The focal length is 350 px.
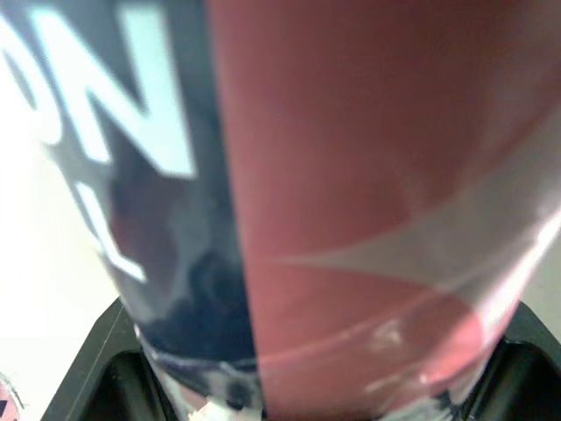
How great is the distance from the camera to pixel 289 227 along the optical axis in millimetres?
46

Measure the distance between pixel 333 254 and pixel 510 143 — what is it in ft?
0.10

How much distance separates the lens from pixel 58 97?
46 mm

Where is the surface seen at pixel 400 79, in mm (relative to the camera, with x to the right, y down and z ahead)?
(14, -15, 40)

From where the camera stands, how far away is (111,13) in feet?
0.12

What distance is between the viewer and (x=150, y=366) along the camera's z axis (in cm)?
6.3

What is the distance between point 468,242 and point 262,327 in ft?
0.12

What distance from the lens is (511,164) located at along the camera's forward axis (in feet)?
0.17

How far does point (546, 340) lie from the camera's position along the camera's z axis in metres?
0.06

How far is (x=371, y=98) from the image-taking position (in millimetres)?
40

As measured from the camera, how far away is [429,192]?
47 mm

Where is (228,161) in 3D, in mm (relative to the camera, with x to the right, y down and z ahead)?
(-7, -6, 43)

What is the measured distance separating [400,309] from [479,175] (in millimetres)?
23

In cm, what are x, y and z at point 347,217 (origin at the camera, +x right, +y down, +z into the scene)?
(0.9, 0.1, 4.6)

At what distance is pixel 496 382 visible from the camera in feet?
0.21
